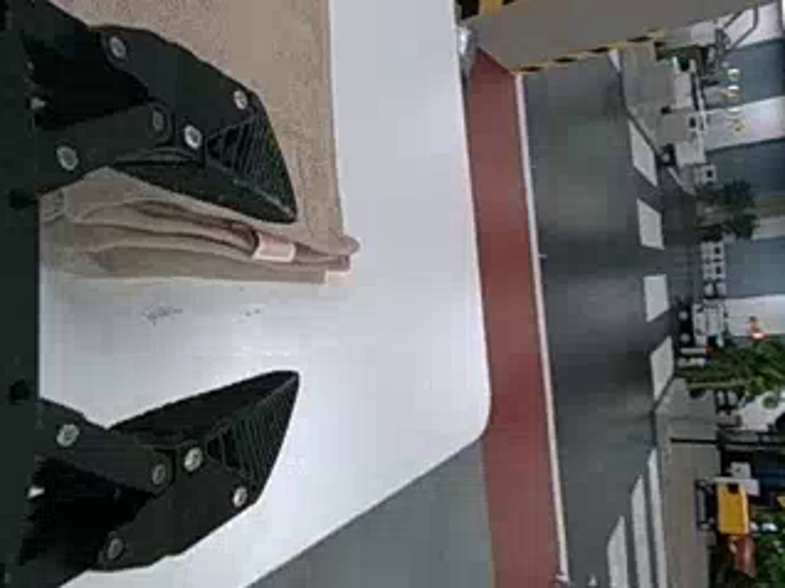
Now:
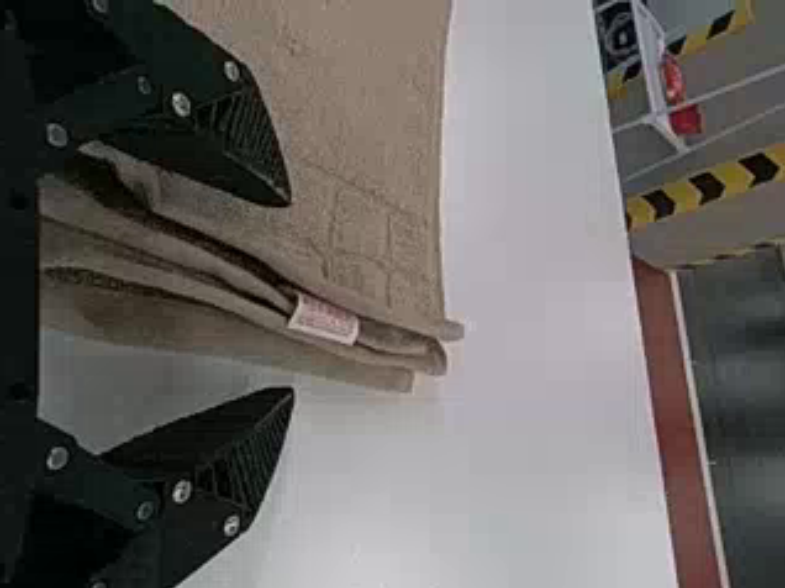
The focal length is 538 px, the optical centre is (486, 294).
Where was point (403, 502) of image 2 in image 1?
out of view
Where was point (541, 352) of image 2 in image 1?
out of view
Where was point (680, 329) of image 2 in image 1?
[522, 136]
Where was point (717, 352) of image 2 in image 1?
[554, 163]
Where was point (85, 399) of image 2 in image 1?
out of view
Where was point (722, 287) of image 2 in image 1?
[564, 103]
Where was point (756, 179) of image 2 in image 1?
out of view
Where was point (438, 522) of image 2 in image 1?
out of view
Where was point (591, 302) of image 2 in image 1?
out of view
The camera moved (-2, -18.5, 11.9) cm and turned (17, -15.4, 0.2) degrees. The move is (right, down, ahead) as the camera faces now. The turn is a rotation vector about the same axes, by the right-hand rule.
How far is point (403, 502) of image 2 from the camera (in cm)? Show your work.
Same point in image 1: out of view, so can't triangulate
Depth ≈ 23.9 cm
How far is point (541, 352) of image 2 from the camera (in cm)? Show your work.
Same point in image 1: out of view, so can't triangulate
Depth ≈ 34.5 cm
